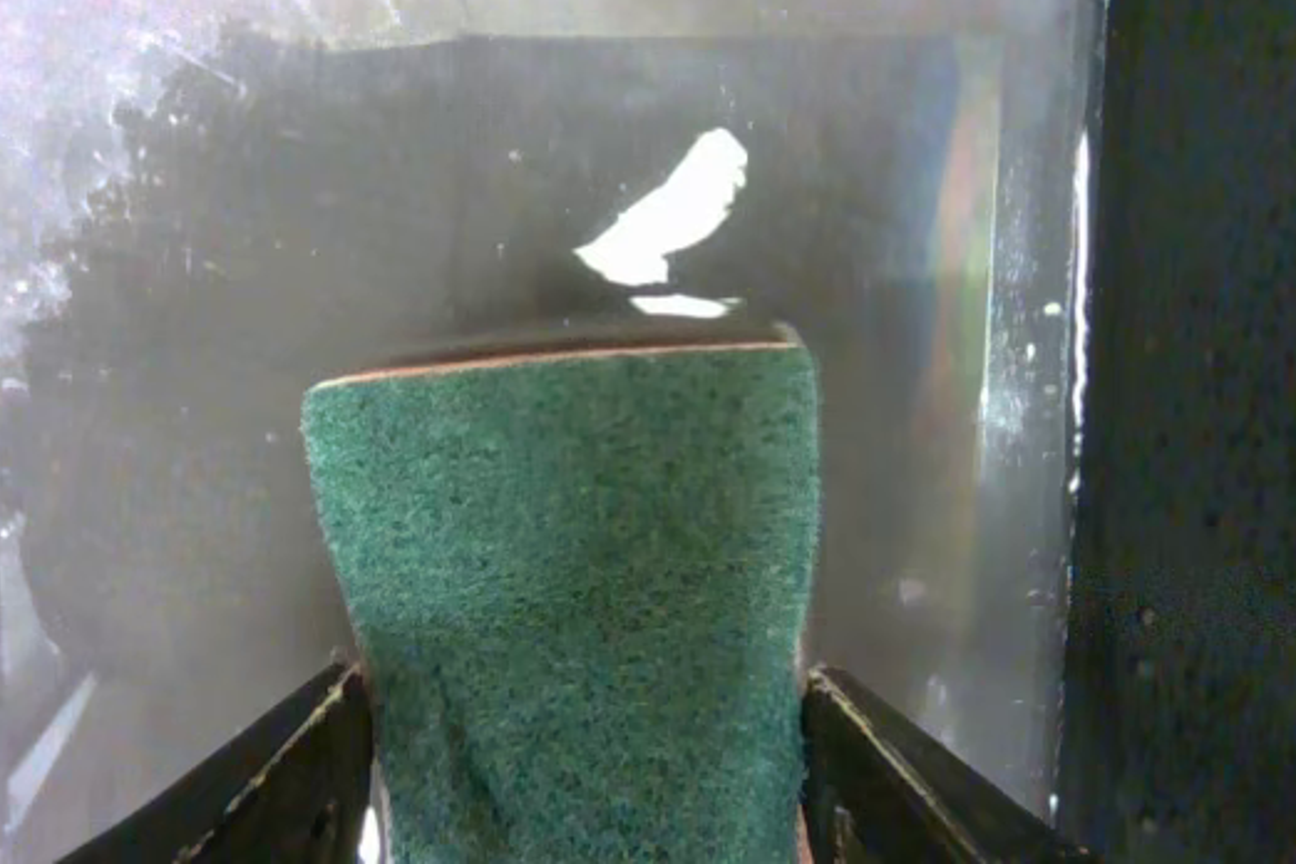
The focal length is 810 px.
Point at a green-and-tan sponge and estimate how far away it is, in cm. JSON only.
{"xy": [569, 495], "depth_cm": 8.7}
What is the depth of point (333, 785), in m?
0.083
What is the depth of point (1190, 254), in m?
0.095
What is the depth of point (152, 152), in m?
0.110
